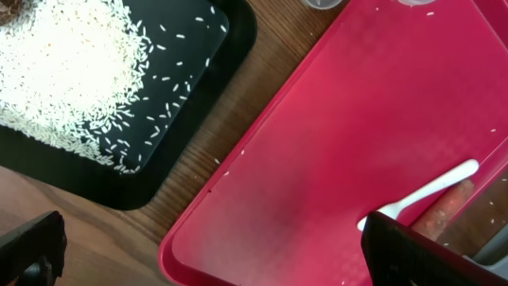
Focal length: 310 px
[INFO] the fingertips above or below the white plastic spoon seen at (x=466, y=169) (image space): below
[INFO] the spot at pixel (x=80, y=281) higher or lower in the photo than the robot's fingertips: lower
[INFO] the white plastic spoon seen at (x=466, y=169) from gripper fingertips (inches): 15.5
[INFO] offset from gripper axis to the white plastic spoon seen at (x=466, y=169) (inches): right by 11.6, down by 5.4
